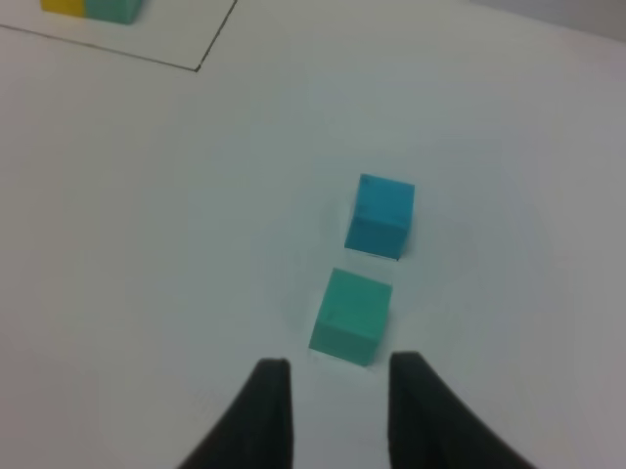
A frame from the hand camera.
The teal cube located at column 351, row 315 is at a depth of 35.8 centimeters.
The blue cube located at column 382, row 212 is at a depth of 40.7 centimeters.
The actual distance between the blue cube located at column 382, row 212 and the teal cube located at column 351, row 315 is close to 8.5 centimeters.
The span of the blue cube located at column 382, row 212 from edge to edge is 4.0 centimeters.
